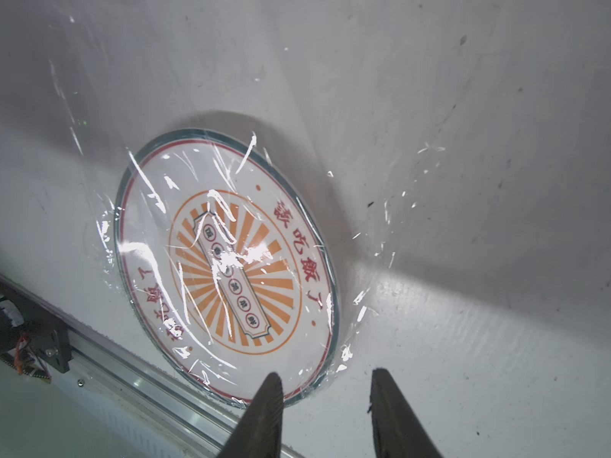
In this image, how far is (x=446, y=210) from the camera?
0.121 m

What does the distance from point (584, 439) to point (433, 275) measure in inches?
3.97

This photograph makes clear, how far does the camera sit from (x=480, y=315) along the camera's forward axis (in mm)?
127

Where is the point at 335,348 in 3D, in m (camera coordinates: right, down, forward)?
(0.019, 0.069, 0.158)

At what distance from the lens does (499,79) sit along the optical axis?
104mm

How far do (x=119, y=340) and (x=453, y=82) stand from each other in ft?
1.091

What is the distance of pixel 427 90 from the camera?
0.112 metres

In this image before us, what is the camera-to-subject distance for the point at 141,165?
0.178 metres

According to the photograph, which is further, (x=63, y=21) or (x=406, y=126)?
(x=63, y=21)

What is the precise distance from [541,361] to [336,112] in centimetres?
14.7

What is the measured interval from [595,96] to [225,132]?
0.159 metres

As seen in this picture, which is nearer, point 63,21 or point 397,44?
point 397,44

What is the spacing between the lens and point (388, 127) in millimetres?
121

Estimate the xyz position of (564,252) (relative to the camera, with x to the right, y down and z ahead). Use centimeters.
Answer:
(10.8, 0.9, 11.0)

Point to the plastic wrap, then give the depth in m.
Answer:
(382,222), 0.132 m

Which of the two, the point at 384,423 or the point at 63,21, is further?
the point at 63,21

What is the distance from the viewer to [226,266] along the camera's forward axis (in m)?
0.171

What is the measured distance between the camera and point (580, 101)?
0.098m
